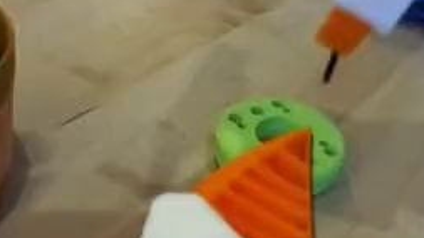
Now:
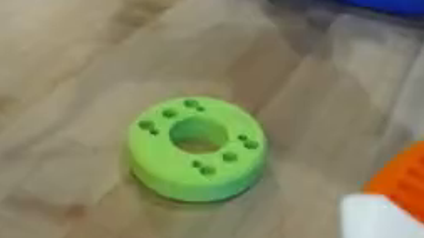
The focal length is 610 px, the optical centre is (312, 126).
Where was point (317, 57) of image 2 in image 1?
[402, 78]
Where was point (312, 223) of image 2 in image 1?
[381, 236]
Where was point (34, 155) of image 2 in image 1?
[129, 131]
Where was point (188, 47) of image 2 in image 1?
[280, 51]
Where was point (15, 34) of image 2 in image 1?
[124, 18]
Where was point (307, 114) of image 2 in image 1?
[387, 131]
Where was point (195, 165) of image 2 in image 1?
hidden
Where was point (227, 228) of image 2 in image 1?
hidden
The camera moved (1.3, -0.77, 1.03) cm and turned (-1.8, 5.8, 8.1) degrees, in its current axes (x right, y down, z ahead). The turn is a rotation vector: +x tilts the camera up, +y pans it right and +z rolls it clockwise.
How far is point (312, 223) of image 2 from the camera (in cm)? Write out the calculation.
In image 1: (381, 236)
Lens distortion: small
Without the rotation = (381, 236) rotated by (1.8, -5.8, -8.1) degrees = (332, 209)
Parallax in x = 332 - 312 = 20 px
Pixels from centre = 332 - 312 = 20 px
Depth = (focal length × move right - pixels from centre × move ahead) / parallax = (610 × 1.3 - 20 × 1.03) / 20 = (793 - 20.6) / 20 = 772.4 / 20 = 38.6 cm
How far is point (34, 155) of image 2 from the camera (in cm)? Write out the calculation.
In image 1: (129, 131)
Lens distortion: small
Without the rotation = (129, 131) rotated by (1.8, -5.8, -8.1) degrees = (61, 143)
Parallax in x = 61 - 34 = 27 px
Pixels from centre = 61 - 312 = -251 px
Depth = (focal length × move right - pixels from centre × move ahead) / parallax = (610 × 1.3 - (-251) × 1.03) / 27 = (793 - (-258.53)) / 27 = 1051.53 / 27 = 38.9 cm
